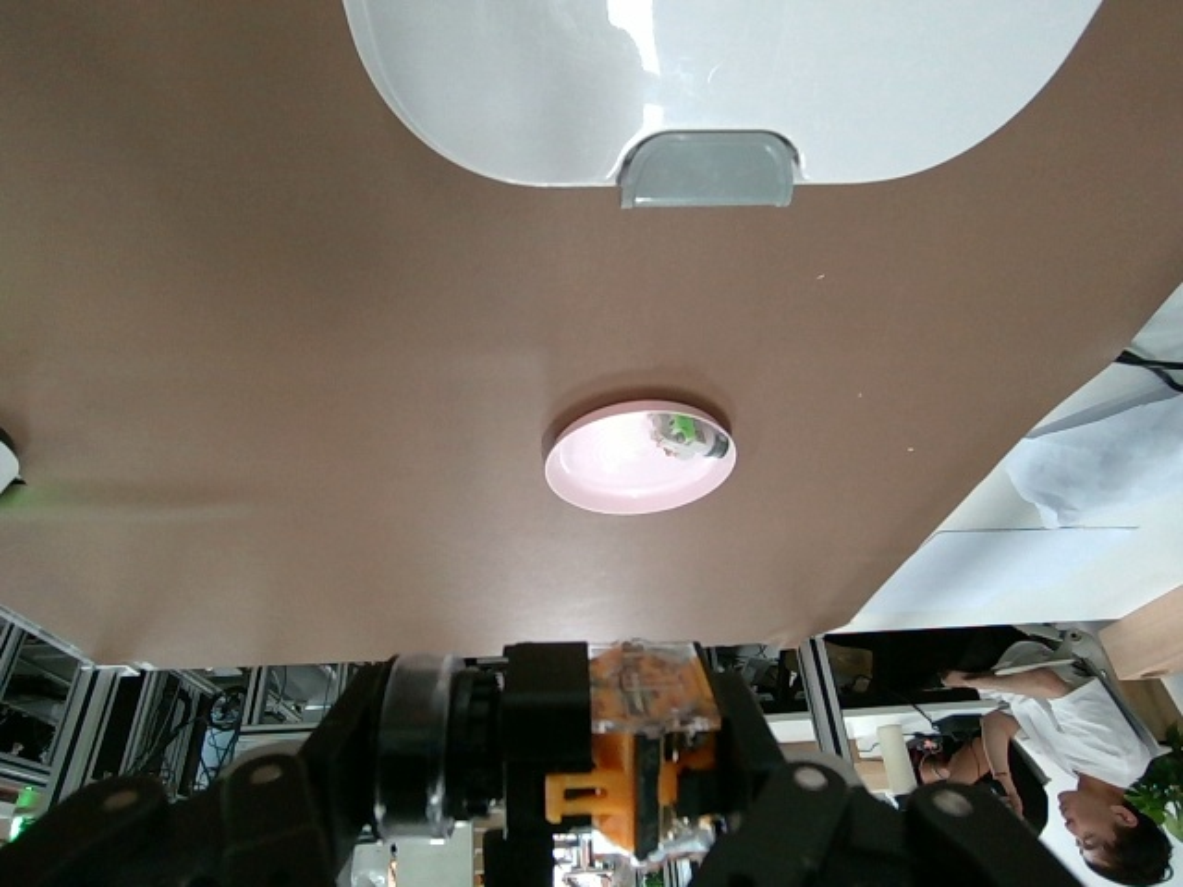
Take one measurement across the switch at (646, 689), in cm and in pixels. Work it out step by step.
Actual size ~ 2.3 cm
Edge pixels: (590, 689), (710, 689)
Size in the image = 710 - 590 = 120 px
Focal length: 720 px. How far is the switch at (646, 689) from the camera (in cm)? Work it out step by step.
Depth = focal length * actual size / size in the image = 720 * 2.3 / 120 = 13.8 cm
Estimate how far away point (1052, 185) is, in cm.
45.9
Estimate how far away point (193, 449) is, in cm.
64.0
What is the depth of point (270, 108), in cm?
38.1
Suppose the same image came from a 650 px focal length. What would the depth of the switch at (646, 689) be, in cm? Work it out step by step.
Depth = focal length * actual size / size in the image = 650 * 2.3 / 120 = 12.5 cm
